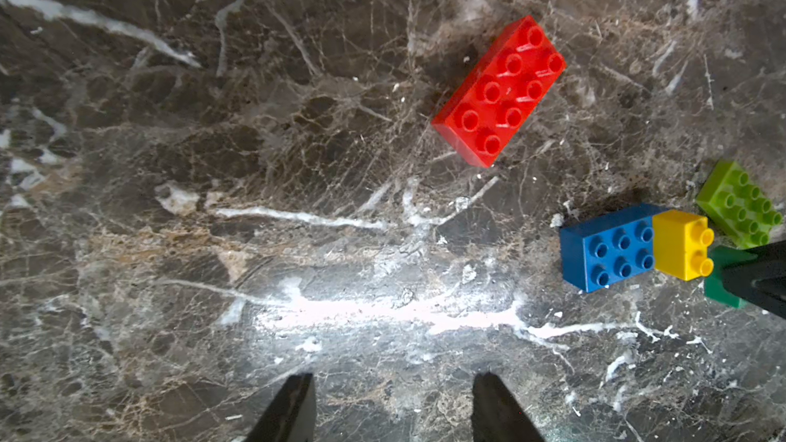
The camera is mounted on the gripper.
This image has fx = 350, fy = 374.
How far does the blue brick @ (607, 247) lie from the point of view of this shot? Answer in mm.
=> It's 197mm away.
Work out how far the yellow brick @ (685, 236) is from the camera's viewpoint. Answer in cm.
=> 18.9cm or so.
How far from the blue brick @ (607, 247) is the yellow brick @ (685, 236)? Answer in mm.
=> They're about 38mm apart.
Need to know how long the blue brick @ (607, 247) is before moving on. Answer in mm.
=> Somewhere around 53mm.
